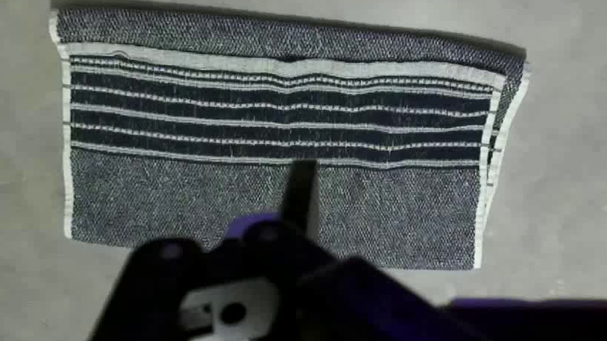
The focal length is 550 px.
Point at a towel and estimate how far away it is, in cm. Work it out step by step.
Position in the image: (213, 94)
Endpoints: (64, 120), (502, 155)
Size in the image = √((502 - 64)² + (155 - 120)²) = 439 px
True size ≈ 42.8 cm
Depth = focal length × true size / size in the image = 550 × 42.8 / 439 = 53.6 cm
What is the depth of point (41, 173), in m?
0.552
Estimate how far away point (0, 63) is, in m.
0.503
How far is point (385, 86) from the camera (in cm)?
50.1
